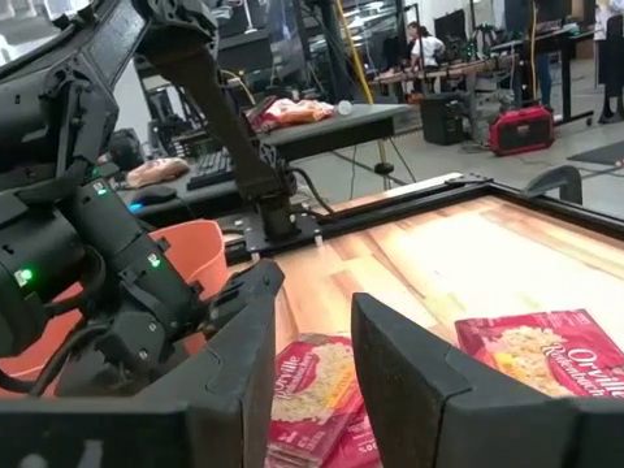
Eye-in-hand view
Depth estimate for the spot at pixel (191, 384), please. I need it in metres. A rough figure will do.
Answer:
Depth: 0.06 metres.
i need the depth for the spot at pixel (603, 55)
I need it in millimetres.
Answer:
3983 millimetres from the camera.
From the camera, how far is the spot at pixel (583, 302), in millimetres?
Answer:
Approximately 419 millimetres.
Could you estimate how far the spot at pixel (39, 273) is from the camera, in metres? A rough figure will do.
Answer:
Approximately 0.20 metres.
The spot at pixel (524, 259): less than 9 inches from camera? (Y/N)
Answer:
N
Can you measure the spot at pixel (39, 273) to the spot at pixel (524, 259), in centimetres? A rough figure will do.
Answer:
50 centimetres or so.
